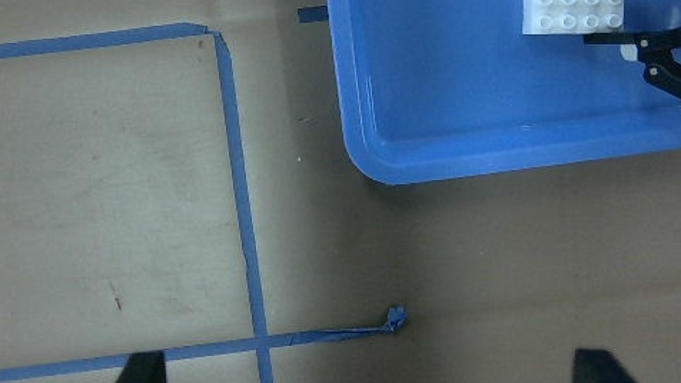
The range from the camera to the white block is forty-five centimetres.
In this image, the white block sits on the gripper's right.
